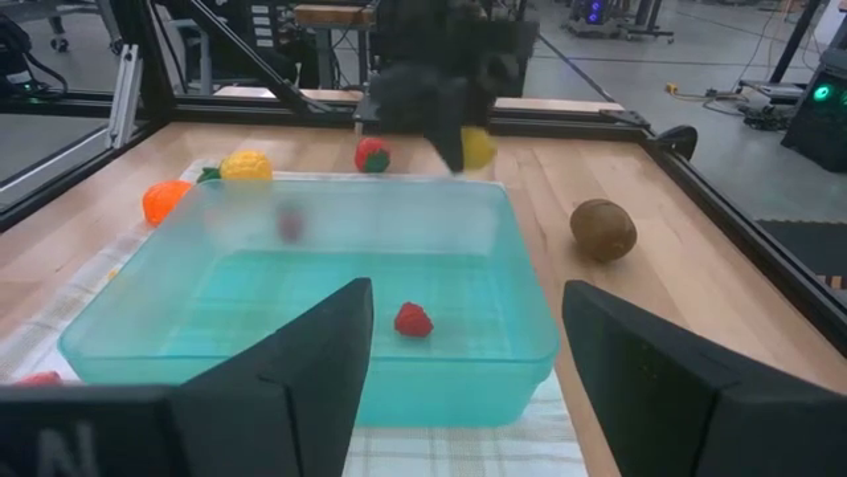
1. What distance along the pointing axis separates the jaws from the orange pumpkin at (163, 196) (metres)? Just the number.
0.285
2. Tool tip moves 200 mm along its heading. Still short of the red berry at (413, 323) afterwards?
No.
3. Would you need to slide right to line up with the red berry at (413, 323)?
No.
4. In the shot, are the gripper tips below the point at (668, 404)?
No.
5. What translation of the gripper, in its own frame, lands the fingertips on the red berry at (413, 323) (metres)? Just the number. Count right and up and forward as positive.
[-0.016, -0.105, 0.164]
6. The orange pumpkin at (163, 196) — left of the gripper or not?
Yes.
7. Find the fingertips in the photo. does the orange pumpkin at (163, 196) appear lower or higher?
Higher.
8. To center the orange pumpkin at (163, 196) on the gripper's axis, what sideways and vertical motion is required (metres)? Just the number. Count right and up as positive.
[-0.248, -0.047]
